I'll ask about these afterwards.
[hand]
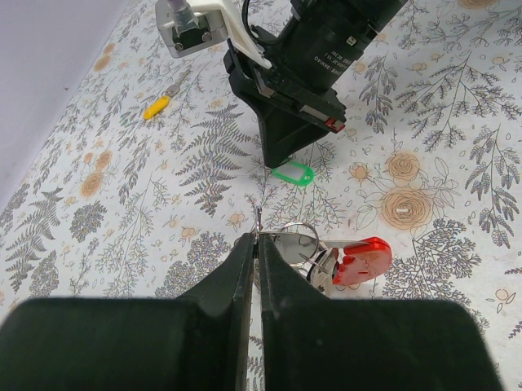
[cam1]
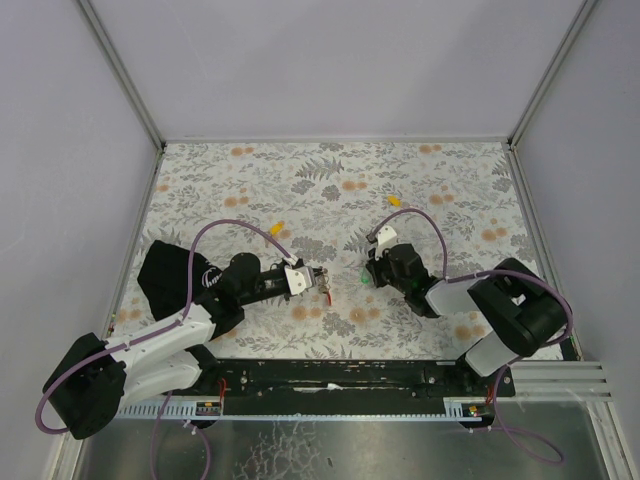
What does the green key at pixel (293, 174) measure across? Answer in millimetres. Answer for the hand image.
It measures about 24 millimeters.
